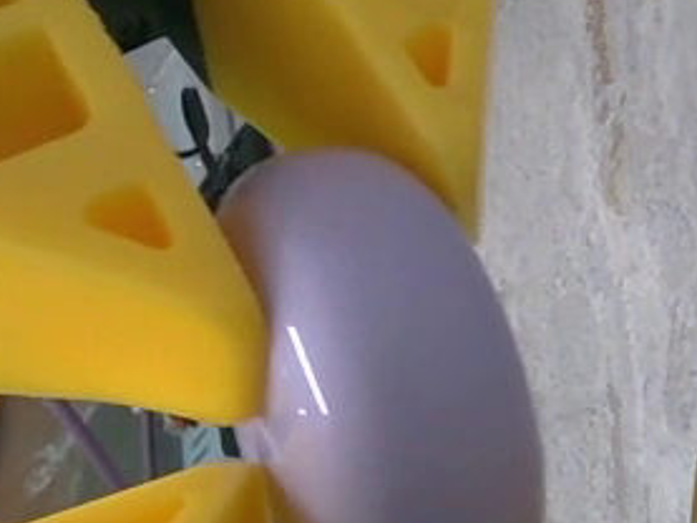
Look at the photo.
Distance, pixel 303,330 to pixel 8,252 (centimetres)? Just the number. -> 2.3
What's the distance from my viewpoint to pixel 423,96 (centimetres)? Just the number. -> 8.8
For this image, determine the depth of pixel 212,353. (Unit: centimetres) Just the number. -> 8.0
